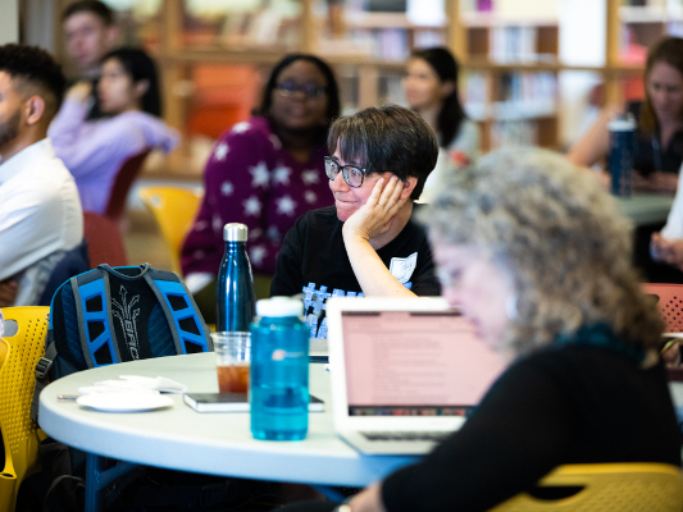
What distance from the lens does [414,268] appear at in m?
4.16

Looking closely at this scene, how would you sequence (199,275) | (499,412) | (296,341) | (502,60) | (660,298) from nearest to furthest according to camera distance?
(499,412)
(296,341)
(660,298)
(199,275)
(502,60)

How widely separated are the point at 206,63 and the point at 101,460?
12.6 m

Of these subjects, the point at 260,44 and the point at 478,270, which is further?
the point at 260,44

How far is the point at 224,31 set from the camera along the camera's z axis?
627 inches

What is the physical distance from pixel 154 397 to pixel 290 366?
442 millimetres

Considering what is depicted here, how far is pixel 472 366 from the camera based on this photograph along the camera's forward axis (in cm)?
275

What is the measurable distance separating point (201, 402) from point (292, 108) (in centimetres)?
451

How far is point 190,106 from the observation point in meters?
16.2

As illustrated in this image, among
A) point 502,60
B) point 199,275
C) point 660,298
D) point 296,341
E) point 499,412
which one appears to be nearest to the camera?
point 499,412

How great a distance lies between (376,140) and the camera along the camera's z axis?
4105 mm

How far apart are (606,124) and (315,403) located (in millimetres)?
5716

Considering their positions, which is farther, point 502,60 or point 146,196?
point 502,60

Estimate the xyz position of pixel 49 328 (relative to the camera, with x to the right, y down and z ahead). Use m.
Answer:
(-0.65, 0.16, 4.07)

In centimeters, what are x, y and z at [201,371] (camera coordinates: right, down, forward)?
(-27, 23, 357)

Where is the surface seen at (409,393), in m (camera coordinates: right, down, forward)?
(0.10, 0.20, 2.70)

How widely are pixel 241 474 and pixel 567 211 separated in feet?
2.14

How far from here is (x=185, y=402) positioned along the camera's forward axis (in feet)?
9.88

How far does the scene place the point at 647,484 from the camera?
7.05ft

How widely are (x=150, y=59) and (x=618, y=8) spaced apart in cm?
444

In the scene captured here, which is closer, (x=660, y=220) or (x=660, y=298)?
(x=660, y=298)

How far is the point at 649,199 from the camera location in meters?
7.83

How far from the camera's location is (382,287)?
3.69 m
